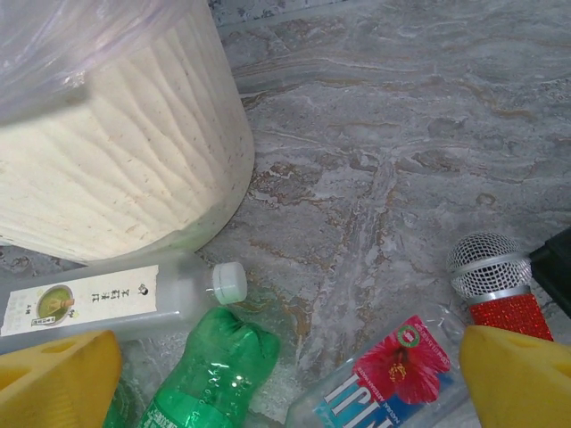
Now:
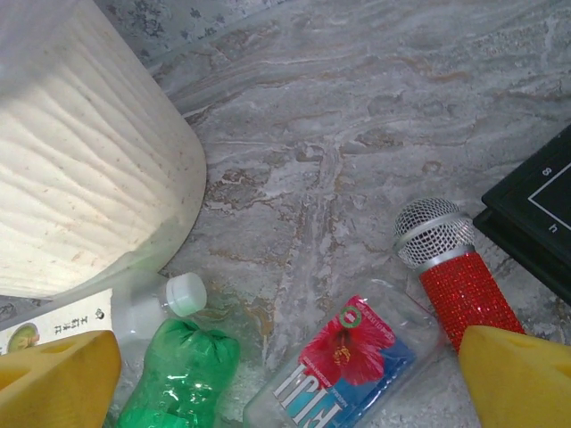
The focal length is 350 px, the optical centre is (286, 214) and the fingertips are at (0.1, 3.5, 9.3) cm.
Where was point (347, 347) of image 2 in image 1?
[403, 365]
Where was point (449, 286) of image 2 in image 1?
[501, 322]
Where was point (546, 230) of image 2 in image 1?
out of view
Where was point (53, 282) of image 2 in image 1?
[99, 249]
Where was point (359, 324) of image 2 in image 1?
[417, 344]
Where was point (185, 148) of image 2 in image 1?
[243, 133]
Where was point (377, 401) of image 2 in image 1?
[428, 422]
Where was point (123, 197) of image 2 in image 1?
[189, 176]
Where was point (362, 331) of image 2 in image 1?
[420, 352]
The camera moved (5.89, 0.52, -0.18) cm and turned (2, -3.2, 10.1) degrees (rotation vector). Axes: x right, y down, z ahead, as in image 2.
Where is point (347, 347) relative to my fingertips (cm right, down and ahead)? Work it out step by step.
In image 1: (403, 365)
Lens distortion: small
Without the rotation = (403, 365) rotated by (-2, 3.2, -10.1) degrees = (454, 358)
Parallax in x = 454 - 347 = 107 px
Pixels from centre = 454 - 286 = 168 px
Depth = (focal length · move right - pixels from centre · move ahead) / parallax = (350 · 5.89 - 168 · (-0.18)) / 107 = (2061.5 - (-30.24)) / 107 = 2091.74 / 107 = 19.5 cm
Right of the camera = (x - centre x) · depth / focal length = (347 - 286) · 19.5 / 350 = 3.4 cm
Down from the camera = (y - centre y) · depth / focal length = (347 - 214) · 19.5 / 350 = 7.4 cm
Offset = (right, down, depth) - fingertips = (3.4, 7.4, 19.5) - (0.1, 3.5, 9.3) = (3.3, 3.9, 10.2) cm
Would closing now pinch that exact spot? no
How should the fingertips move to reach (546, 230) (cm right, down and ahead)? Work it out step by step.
In image 1: out of view, so can't triangulate
Depth by eye ≈ 19.5 cm
Right of the camera ≈ 14.7 cm
Down from the camera ≈ 0.9 cm
Offset = (right, down, depth) - fingertips = (14.7, 0.9, 19.5) - (0.1, 3.5, 9.3) = (14.6, -2.6, 10.2) cm
Would closing now pinch that exact spot? no
